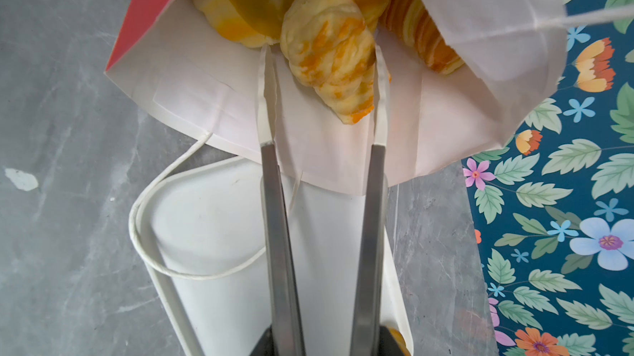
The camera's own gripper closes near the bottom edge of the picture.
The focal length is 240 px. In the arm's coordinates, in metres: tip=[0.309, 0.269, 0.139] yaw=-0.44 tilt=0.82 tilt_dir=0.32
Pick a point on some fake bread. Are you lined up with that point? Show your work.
Fake bread: at (233, 19)
Going straight down, the gripper lands at: (322, 338)
Error right in the image ≈ -0.015 m
Error up in the image ≈ 0.160 m
Image right, in the arm's axes = (cos(yaw), sin(yaw)) = (cos(-0.44), sin(-0.44)) = (0.905, -0.426)
Image up, in the arm's axes = (-sin(yaw), cos(yaw)) = (0.426, 0.905)
Move = error right × image right + error up × image up = -0.015 × (0.905, -0.426) + 0.160 × (0.426, 0.905) = (0.055, 0.151) m
Goal = tip + move = (0.309, 0.269) + (0.055, 0.151) = (0.364, 0.420) m
Distance to move = √(0.055² + 0.151²) = 0.161 m
Lined up (within 0.02 m)? 0.161 ≥ 0.02, so no
